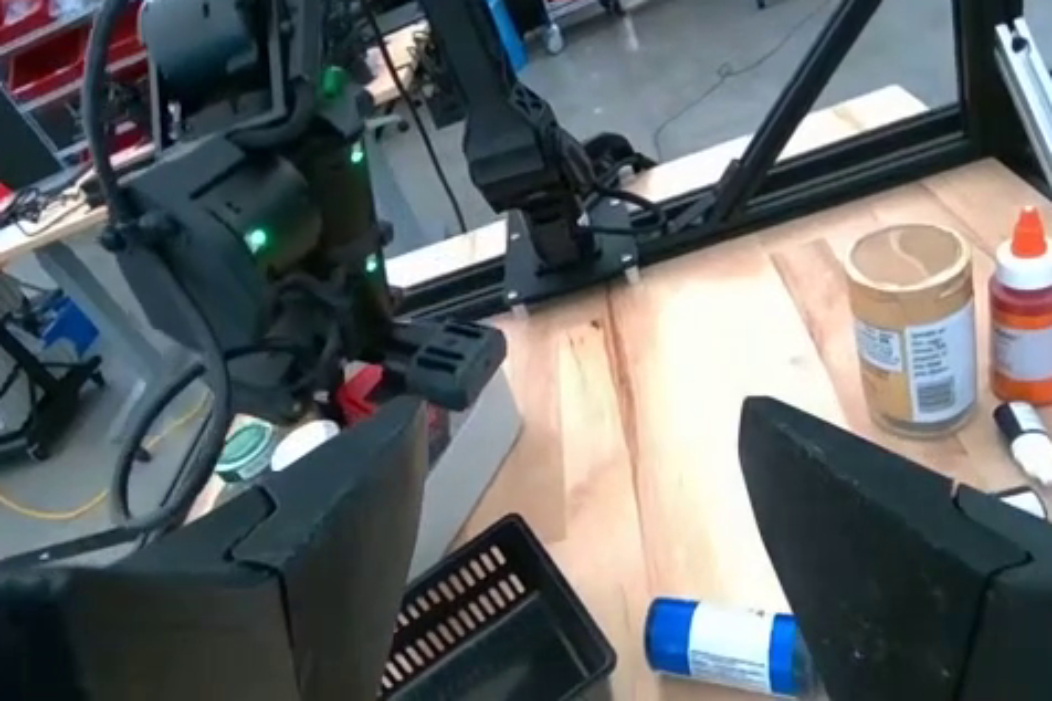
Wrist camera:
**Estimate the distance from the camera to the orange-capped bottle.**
0.353 m.

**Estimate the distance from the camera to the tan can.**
0.368 m.

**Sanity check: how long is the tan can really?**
0.119 m.

